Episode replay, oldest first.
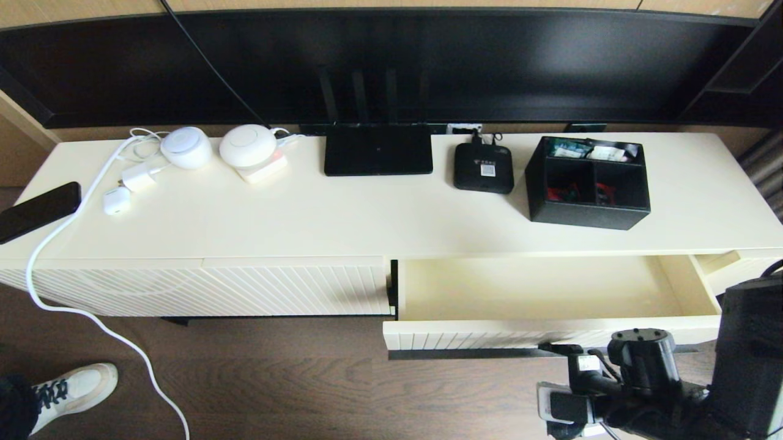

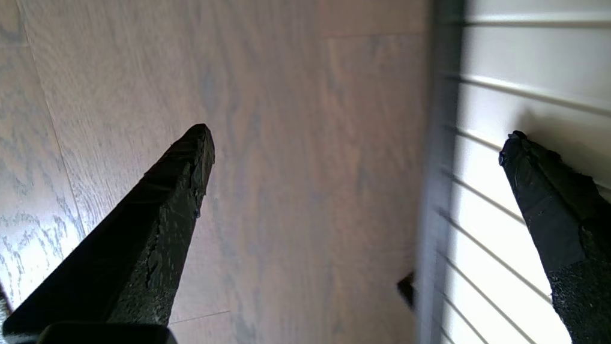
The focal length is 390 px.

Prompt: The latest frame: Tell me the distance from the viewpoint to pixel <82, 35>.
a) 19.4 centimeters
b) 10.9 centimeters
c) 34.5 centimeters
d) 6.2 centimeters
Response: c

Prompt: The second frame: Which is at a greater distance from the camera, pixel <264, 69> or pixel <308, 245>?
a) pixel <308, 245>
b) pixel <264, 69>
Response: a

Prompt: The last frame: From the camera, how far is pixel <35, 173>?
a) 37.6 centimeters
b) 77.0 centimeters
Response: a

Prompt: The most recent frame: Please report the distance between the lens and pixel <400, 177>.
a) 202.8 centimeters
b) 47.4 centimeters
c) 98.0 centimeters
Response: b

